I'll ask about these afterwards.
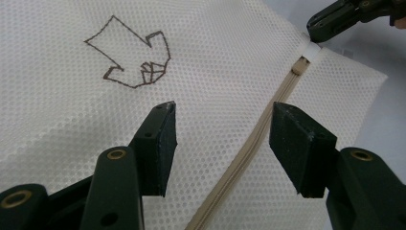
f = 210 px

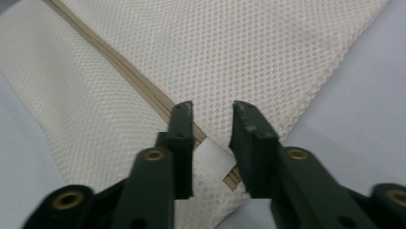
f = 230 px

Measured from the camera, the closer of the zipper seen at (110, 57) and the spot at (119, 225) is the spot at (119, 225).
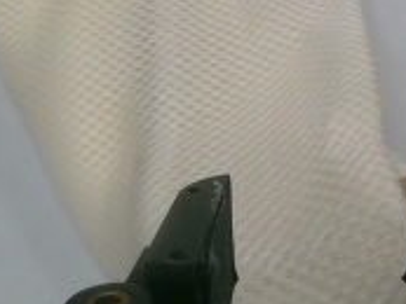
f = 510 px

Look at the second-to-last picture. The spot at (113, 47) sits 17.7 centimeters from the camera.
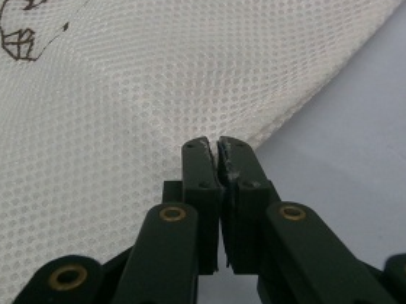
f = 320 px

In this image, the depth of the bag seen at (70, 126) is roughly 12.5 centimeters.
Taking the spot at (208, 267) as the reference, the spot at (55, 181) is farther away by 3.8 centimeters.
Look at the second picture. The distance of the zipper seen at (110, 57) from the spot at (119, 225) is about 15.5 centimeters.
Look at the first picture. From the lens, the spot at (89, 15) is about 17.7 centimeters away.
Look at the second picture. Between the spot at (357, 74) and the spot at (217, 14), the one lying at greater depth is the spot at (217, 14).
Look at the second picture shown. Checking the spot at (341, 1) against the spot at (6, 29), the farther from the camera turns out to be the spot at (6, 29).
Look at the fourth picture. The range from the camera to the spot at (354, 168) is 12.4 centimeters.
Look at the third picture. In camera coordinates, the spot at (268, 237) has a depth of 17.3 centimeters.
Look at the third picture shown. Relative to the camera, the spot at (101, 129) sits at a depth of 21.7 centimeters.
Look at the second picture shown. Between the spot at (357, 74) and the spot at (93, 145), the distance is 16.8 centimeters.
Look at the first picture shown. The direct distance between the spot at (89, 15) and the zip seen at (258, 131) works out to 17.5 centimeters.
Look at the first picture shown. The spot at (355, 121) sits 19.6 centimeters from the camera.
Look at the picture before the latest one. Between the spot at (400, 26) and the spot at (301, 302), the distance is 11.8 centimeters.
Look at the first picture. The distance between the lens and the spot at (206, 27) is 19.9 centimeters.
